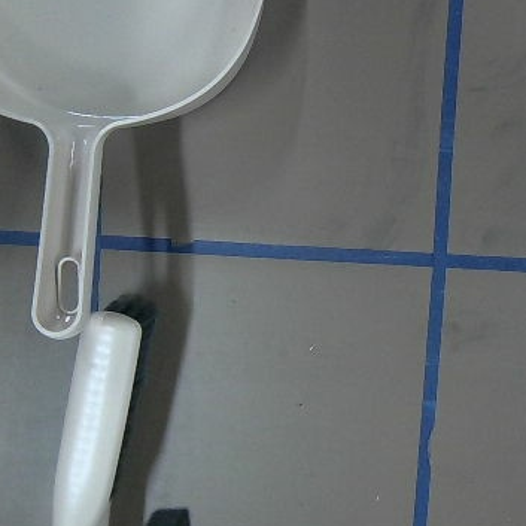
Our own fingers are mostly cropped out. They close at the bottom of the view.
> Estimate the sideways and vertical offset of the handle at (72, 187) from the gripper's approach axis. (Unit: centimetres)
left by 17.8; up by 8.3
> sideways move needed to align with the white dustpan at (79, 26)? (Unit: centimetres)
left by 19.9
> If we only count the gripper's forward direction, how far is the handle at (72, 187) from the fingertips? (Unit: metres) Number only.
0.259
